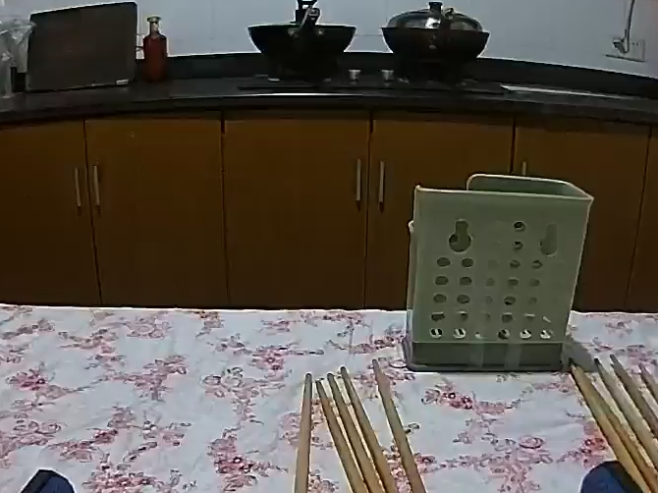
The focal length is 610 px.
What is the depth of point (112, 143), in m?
1.517
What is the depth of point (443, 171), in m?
1.558
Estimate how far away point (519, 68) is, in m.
1.969
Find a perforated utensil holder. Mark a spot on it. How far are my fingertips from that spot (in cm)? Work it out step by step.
Where the fingertips would meet: at (327, 456), depth ≈ 13.1 cm
Perforated utensil holder: at (491, 251), depth ≈ 43.5 cm
Ahead = object depth - fingertip depth = 43.5 - 13.1 = 30.4 cm
Right of the fingertips ≈ 12.0 cm
Down from the fingertips ≈ -6.9 cm
Distance = √(ahead² + right² + down²) = √(30.4² + 12.0² + (-6.9)²) = 33.4 cm
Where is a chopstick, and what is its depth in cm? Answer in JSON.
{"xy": [306, 411], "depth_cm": 41.5}
